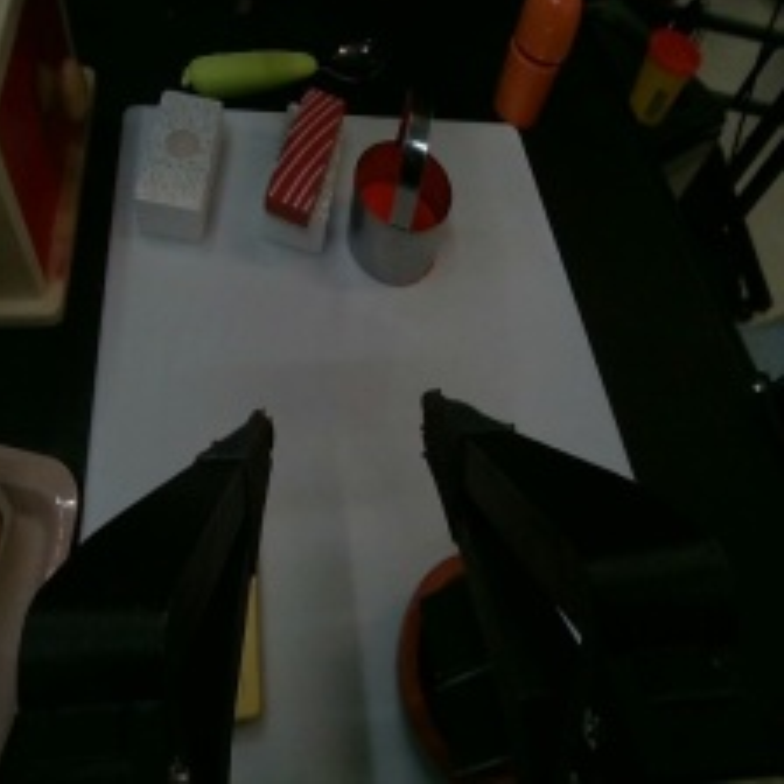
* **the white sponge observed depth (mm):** 309
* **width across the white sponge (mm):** 44
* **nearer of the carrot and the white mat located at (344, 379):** white mat
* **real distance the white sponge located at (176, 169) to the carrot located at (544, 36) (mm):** 254
